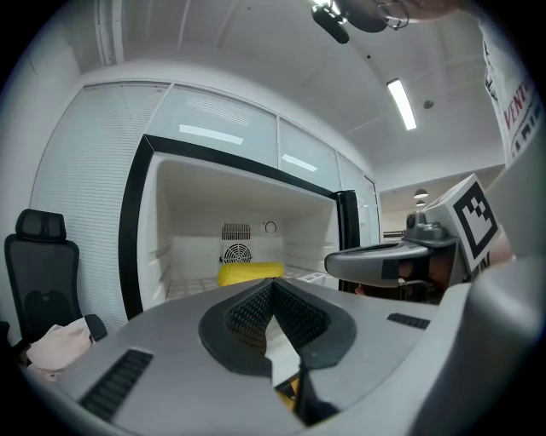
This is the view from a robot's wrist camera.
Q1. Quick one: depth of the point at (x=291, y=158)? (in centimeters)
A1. Close to 115.8 cm.

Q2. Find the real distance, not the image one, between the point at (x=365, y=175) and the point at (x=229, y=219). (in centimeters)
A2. Best guess: 311.8 cm.

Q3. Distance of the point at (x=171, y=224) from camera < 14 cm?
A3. No.

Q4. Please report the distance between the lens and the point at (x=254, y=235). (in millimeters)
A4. Its depth is about 388 mm.

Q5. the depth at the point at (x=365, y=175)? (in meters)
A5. I'd say 2.406 m.

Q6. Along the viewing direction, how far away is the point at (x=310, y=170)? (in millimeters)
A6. I'd say 1292 mm.

